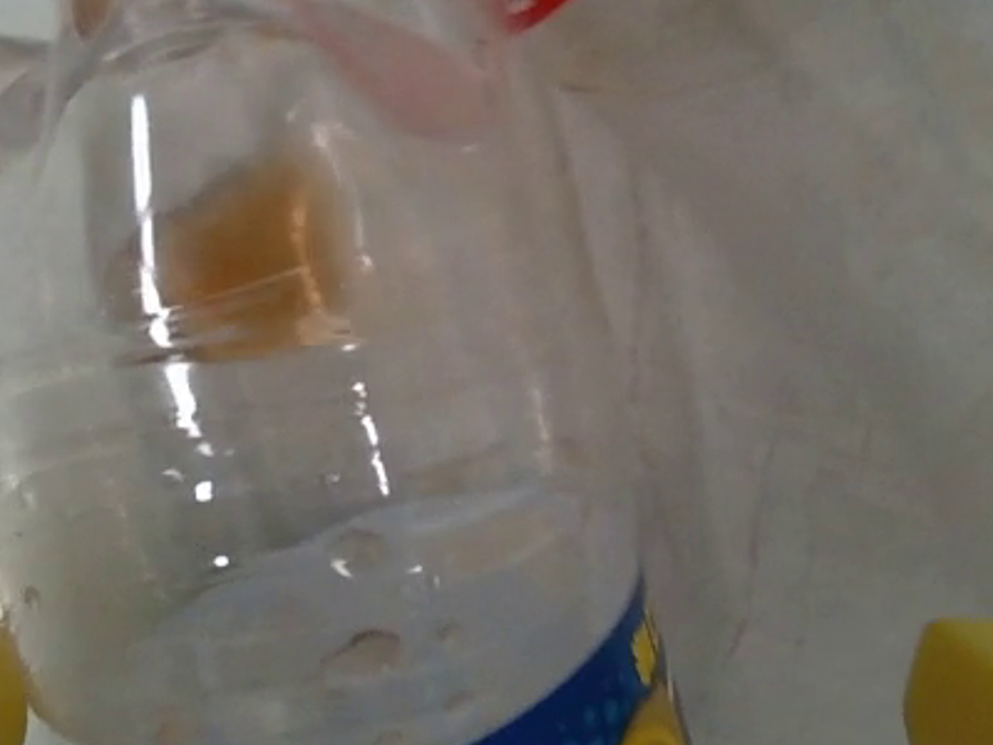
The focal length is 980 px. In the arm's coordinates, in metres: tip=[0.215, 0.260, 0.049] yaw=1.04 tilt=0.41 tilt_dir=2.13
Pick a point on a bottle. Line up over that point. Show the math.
Bottle: pixel (219, 304)
Spot straight below the gripper: (405, 547)
Error right in the picture ≈ -0.022 m
Error up in the picture ≈ 0.034 m
Picture right, in the arm's axes = (cos(yaw), sin(yaw)) = (cos(1.04), sin(1.04)) = (0.506, 0.862)
Picture up, in the arm's axes = (-sin(yaw), cos(yaw)) = (-0.862, 0.506)
Move = error right × picture right + error up × picture up = -0.022 × (0.506, 0.862) + 0.034 × (-0.862, 0.506) = (-0.040, -0.002) m
Target = tip + move = (0.215, 0.260) + (-0.040, -0.002) = (0.175, 0.258) m
Length of the move = √((-0.040)² + (-0.002)²) = 0.040 m
Lined up before moving (within 0.02 m)? 0.040 ≥ 0.02, so no
